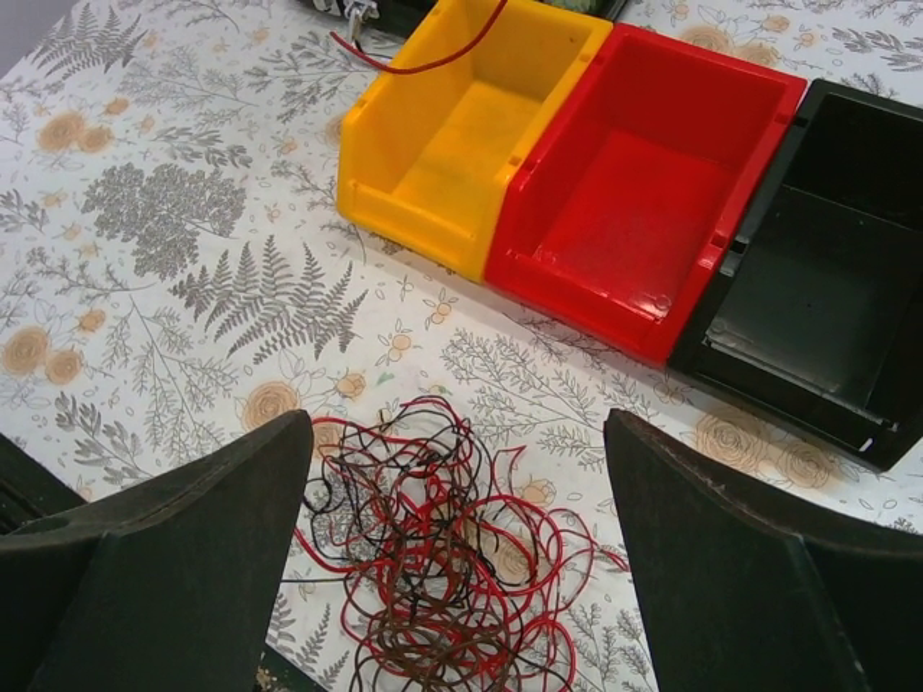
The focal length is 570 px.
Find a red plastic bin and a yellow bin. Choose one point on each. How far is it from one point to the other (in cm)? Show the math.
Red plastic bin: at (626, 201), depth: about 39.6 cm
Yellow bin: at (437, 140), depth: about 44.0 cm
Difference in the image plane: about 14.6 cm
Depth difference = 44.0 - 39.6 = 4.4 cm
Total distance = sqrt(difference in the image plane^2 + depth difference^2) = sqrt(14.6^2 + 4.4^2) = 15.2 cm
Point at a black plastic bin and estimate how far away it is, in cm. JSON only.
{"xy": [802, 332], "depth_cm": 34.3}
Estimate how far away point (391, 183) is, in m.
0.420
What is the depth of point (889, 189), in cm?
34.1
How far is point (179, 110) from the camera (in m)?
0.501
